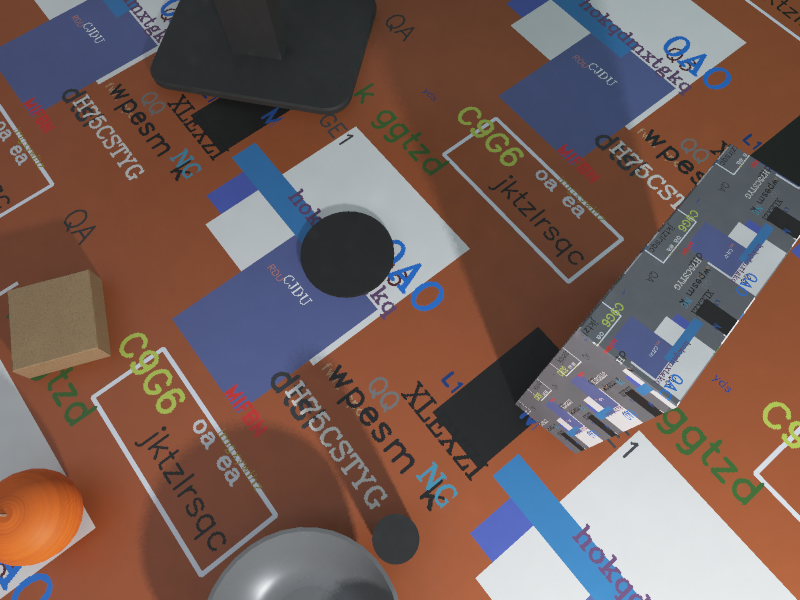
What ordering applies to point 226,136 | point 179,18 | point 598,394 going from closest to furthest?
1. point 598,394
2. point 226,136
3. point 179,18

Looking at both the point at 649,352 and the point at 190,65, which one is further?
the point at 190,65

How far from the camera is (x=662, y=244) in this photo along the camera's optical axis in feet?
1.13

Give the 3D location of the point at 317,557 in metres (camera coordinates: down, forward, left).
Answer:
(0.197, 0.460, 0.063)

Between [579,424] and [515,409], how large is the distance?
0.271ft

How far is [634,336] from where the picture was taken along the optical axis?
0.32m

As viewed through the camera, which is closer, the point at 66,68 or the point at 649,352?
the point at 649,352

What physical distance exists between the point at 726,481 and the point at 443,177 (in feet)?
1.20

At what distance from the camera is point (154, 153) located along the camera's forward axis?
611 millimetres

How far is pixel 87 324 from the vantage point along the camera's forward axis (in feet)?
1.70

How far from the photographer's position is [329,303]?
55.0 cm

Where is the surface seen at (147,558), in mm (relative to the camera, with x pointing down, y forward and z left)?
(204, 474, 199)

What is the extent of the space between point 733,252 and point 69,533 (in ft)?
1.62

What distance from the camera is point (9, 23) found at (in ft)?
2.22

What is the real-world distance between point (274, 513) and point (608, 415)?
274mm

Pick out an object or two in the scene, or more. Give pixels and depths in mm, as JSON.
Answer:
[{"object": "box", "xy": [58, 324], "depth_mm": 518}]

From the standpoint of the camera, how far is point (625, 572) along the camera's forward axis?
1.529 feet

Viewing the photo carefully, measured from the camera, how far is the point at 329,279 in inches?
21.81
